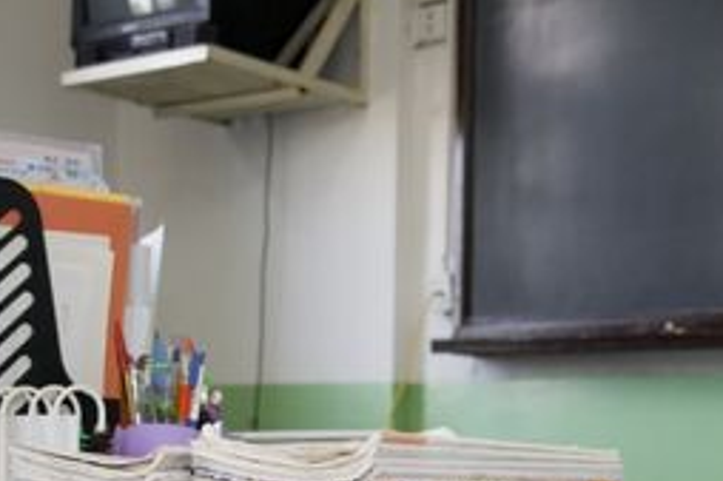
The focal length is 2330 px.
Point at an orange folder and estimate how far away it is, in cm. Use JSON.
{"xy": [120, 240], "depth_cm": 230.8}
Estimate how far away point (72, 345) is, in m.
2.251
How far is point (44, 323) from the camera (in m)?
2.181
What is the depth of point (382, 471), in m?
1.727
